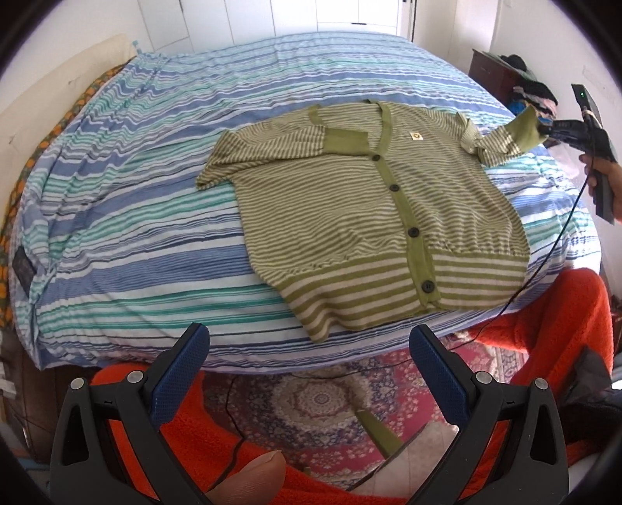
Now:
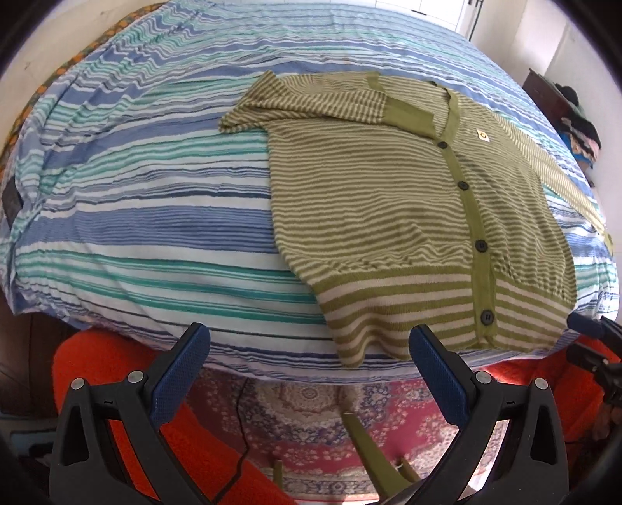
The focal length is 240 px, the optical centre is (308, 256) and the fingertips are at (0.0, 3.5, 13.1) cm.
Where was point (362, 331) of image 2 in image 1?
[320, 314]
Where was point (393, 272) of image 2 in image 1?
[334, 267]
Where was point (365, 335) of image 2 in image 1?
[324, 317]
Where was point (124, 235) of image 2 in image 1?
[139, 281]
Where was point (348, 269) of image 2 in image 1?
[300, 271]
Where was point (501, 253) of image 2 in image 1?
[434, 233]
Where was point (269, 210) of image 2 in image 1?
[244, 244]
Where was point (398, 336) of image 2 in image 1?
[347, 312]
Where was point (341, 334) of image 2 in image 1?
[302, 317]
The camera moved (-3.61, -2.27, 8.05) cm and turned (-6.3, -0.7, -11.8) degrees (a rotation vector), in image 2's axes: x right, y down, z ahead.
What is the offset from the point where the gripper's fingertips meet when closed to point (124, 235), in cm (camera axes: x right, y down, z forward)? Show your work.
Match in image 1: (139, 281)
Lens distortion: large, but it mostly cancels out here
Without the rotation = (139, 281) rotated by (6.3, 0.7, 11.8) degrees = (144, 220)
Parallax in x = 144 - 124 = 20 px
Pixels from centre = 144 - 308 = -164 px
Depth = (focal length * move right - pixels from centre * move ahead) / parallax = (240 * (-3.61) - (-164) * 8.05) / 20 = (-866.4 - (-1320.2)) / 20 = 453.8 / 20 = 22.7 cm
Right of the camera ≈ -22.3 cm
Down from the camera ≈ -2.6 cm
Offset = (right, down, depth) - fingertips = (-22.3, -2.6, 22.7) - (0.0, 3.5, 13.1) = (-22.3, -6.1, 9.6) cm
Is that point where the fingertips would close? no
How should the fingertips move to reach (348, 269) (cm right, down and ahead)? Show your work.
Match in image 1: (300, 271)
Lens distortion: small
Without the rotation = (300, 271) rotated by (6.3, 0.7, 11.8) degrees = (303, 243)
Parallax in x = 303 - 348 = -45 px
Pixels from centre = 303 - 308 = -5 px
Depth = (focal length * move right - pixels from centre * move ahead) / parallax = (240 * (-3.61) - (-5) * 8.05) / (-45) = (-866.4 - (-40.25)) / (-45) = -826.15 / (-45) = 18.4 cm
Right of the camera = (x - centre x) * depth / focal length = (348 - 308) * 18.4 / 240 = 3.1 cm
Down from the camera = (y - centre y) * depth / focal length = (269 - 256) * 18.4 / 240 = 1.0 cm
Offset = (right, down, depth) - fingertips = (3.1, 1.0, 18.4) - (0.0, 3.5, 13.1) = (3.1, -2.5, 5.3) cm
Is that point where the fingertips would close? no
